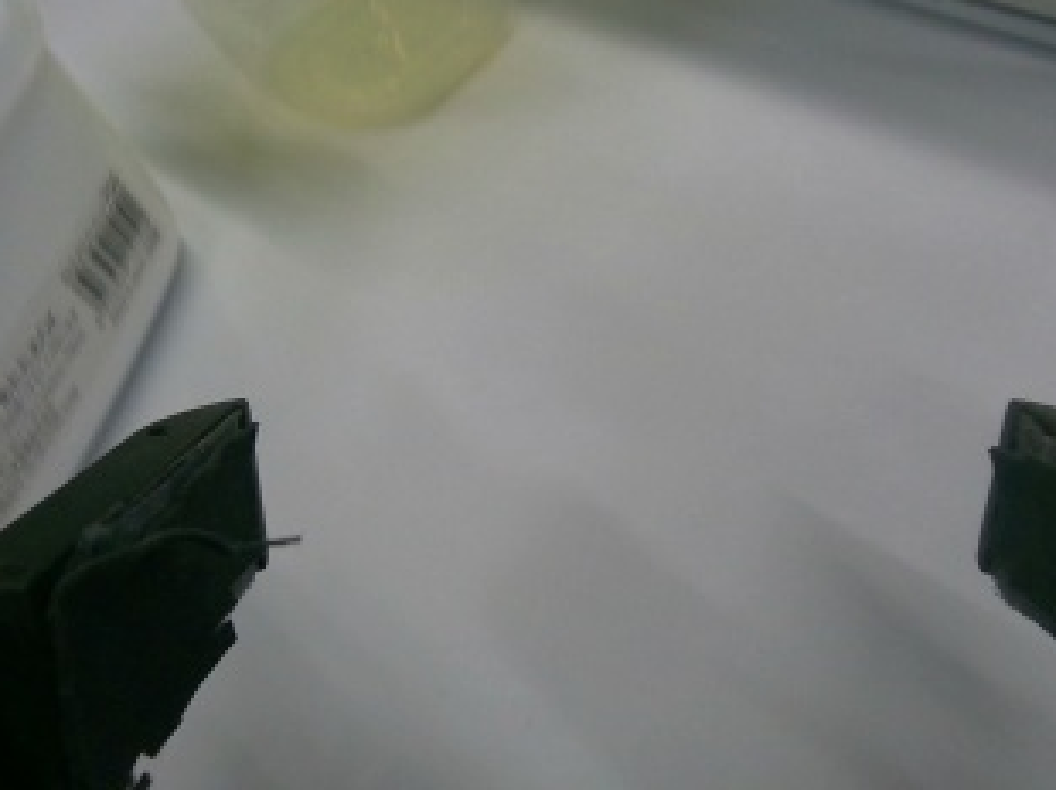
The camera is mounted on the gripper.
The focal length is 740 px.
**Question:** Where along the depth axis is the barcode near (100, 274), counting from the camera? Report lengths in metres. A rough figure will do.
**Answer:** Approximately 0.15 m.

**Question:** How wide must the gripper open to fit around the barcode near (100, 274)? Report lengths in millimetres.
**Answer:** The barcode near (100, 274): about 12 mm.

